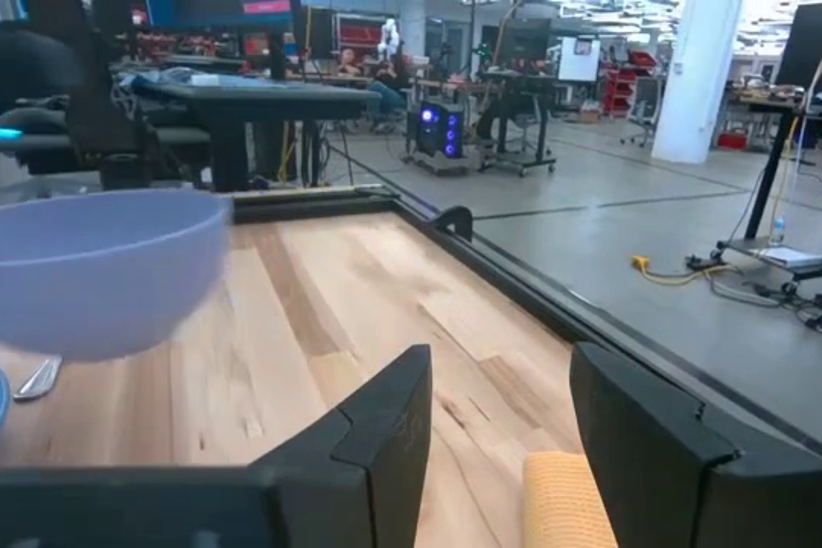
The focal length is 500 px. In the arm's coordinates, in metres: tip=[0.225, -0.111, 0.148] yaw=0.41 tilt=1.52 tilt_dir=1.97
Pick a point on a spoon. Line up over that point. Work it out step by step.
Spoon: at (38, 385)
Where the gripper would land: below the picture
Gap right in the picture: about -0.289 m
Gap up in the picture: about 0.198 m
Picture right, in the arm's axes = (cos(yaw), sin(yaw)) = (cos(0.41), sin(0.41)) = (0.917, 0.399)
Picture up, in the arm's axes = (-sin(yaw), cos(yaw)) = (-0.399, 0.917)
Move = gap right * picture right + gap up * picture up = -0.289 * (0.917, 0.399) + 0.198 * (-0.399, 0.917) = (-0.344, 0.066) m
New position = tip + move = (0.225, -0.111) + (-0.344, 0.066) = (-0.119, -0.045) m
Distance to move = sqrt((-0.344)^2 + 0.066^2) = 0.350 m
Lined up before the move (within 0.02 m)? 0.350 >= 0.02, so no
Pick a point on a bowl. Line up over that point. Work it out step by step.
Bowl: at (96, 265)
Where the gripper would land: below the picture
Gap right in the picture: about -0.173 m
Gap up in the picture: about 0.118 m
Picture right, in the arm's axes = (cos(yaw), sin(yaw)) = (cos(0.41), sin(0.41)) = (0.917, 0.399)
Picture up, in the arm's axes = (-sin(yaw), cos(yaw)) = (-0.399, 0.917)
Move = gap right * picture right + gap up * picture up = -0.173 * (0.917, 0.399) + 0.118 * (-0.399, 0.917) = (-0.206, 0.039) m
New position = tip + move = (0.225, -0.111) + (-0.206, 0.039) = (0.019, -0.072) m
Distance to move = sqrt((-0.206)^2 + 0.039^2) = 0.210 m
Lined up before the move (within 0.02 m)? 0.210 >= 0.02, so no
